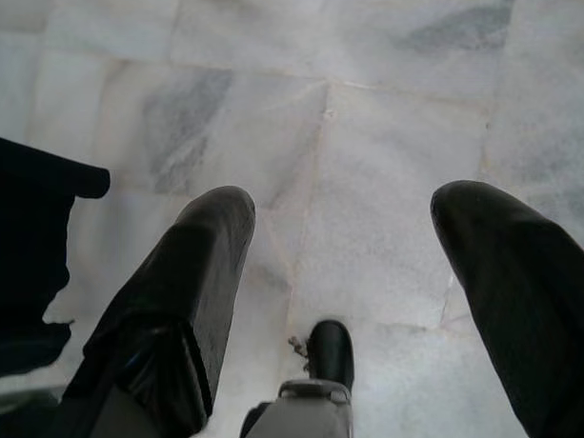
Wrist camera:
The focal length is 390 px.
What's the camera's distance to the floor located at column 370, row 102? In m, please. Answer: The camera is 0.660 m from the floor located at column 370, row 102.
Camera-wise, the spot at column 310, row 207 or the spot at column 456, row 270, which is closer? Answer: Pretty sure it's the spot at column 456, row 270.
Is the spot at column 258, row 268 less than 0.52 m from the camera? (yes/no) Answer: No.
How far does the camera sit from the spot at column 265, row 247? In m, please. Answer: It's about 0.664 m away.
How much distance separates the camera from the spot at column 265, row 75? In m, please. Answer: I'd estimate 0.682 m.
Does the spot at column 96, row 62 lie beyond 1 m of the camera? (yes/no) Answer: No.
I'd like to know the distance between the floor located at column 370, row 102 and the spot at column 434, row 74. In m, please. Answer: I get 0.121 m.
